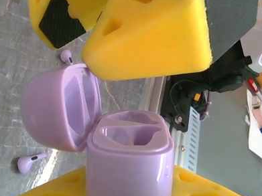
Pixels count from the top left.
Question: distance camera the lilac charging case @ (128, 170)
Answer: 0.053 m

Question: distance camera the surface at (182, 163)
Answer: 0.463 m

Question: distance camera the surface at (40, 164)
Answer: 0.280 m

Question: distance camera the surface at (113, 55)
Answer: 0.076 m

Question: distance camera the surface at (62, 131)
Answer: 0.063 m

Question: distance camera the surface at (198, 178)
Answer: 0.078 m

